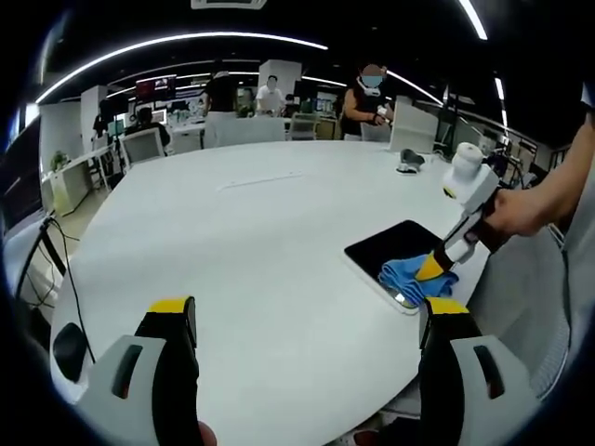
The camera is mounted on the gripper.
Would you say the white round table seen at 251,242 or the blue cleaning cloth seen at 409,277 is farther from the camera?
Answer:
The white round table is deeper.
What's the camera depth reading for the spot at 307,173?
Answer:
Maybe 28.8 in.
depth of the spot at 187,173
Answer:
It's about 27.7 in away.
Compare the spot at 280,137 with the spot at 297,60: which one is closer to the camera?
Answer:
The spot at 280,137, it seems.
